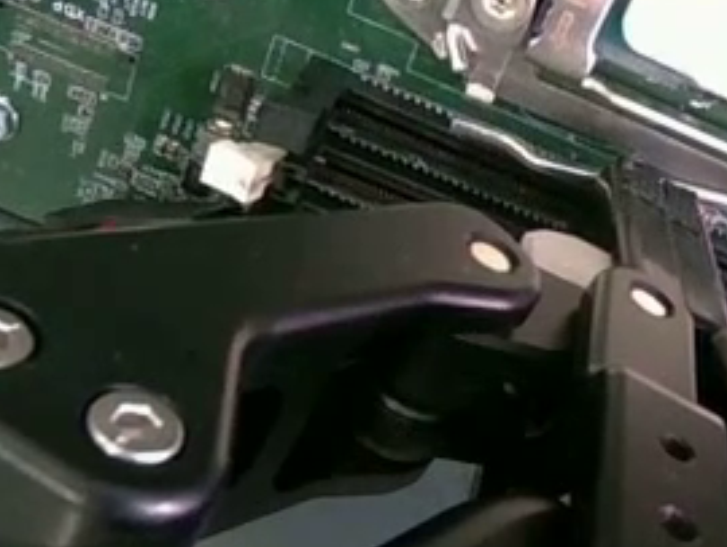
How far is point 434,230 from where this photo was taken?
112 mm

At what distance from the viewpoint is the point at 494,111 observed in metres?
0.158

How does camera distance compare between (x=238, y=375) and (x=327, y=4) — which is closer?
(x=238, y=375)

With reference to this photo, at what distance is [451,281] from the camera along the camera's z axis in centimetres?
10.5

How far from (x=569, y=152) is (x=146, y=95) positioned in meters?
0.064

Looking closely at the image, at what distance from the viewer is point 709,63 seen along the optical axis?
0.458 feet

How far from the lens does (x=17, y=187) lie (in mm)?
183

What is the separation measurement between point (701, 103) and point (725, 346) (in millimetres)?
44

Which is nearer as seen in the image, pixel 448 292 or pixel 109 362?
pixel 109 362

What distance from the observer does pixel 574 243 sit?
131 millimetres

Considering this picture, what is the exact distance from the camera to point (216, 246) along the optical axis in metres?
0.097

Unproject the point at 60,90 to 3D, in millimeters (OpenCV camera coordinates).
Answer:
(-45, -28, 172)

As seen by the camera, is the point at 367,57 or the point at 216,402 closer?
the point at 216,402

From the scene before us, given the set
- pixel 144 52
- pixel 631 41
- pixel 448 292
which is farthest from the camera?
pixel 144 52

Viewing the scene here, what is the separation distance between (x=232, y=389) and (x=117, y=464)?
13 mm

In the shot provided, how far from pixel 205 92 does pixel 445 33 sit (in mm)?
39

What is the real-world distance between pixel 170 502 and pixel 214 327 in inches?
0.75

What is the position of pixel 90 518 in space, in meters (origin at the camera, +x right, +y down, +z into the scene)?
(-0.017, 0.016, 0.070)

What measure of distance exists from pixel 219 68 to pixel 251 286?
0.256 feet

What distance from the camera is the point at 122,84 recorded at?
169 mm

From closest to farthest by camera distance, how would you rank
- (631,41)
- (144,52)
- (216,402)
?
(216,402) < (631,41) < (144,52)

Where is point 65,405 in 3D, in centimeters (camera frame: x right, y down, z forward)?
(-2.0, 0.9, 7.6)

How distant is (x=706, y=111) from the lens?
14.9 cm
